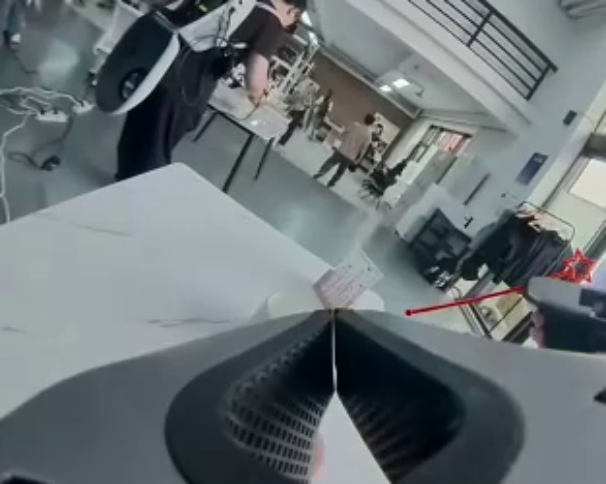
(1) Let me know whether the point at column 196, row 105 is farther from the camera than 3 m.
Solution: Nope.
(2) Let me know whether the point at column 132, row 148 is farther from the camera than 2.3 m.
Solution: Nope.
(3) Let me know whether the point at column 572, row 74 is farther from the camera than 1 m.
Solution: Yep.
(4) Let me know whether the point at column 186, row 196 is farther from the camera than 2 m.
Solution: Nope.
(5) Let me know whether the point at column 545, row 333 is farther from the camera than 0.5 m.
Solution: Nope.
(6) Let me know whether the point at column 136, row 242 is farther from the camera than 1 m.
Solution: Nope.
(7) need distance the point at column 572, row 74 to the point at column 196, row 105
(in metres)
Solution: 4.809
